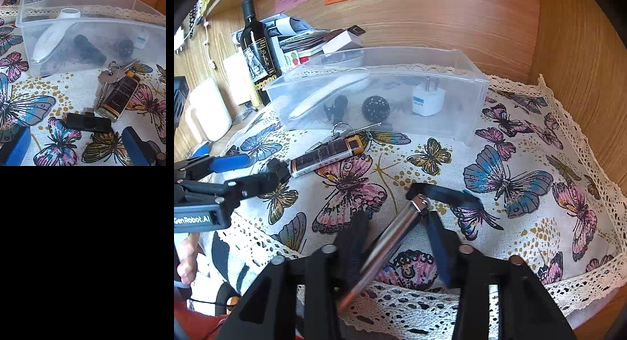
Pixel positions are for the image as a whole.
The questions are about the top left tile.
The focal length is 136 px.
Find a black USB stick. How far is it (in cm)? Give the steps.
Position in the image: (88, 123)
Endpoints: (67, 117), (111, 122)
Apparent span = sqrt((111 - 67)**2 + (122 - 117)**2) = 44 px
Actual span ~ 4.3 cm
Depth = focal length * actual span / apparent span = 136 * 4.3 / 44 = 13.3 cm
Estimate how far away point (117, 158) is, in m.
0.111
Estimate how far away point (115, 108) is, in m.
0.133
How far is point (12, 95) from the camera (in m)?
0.139
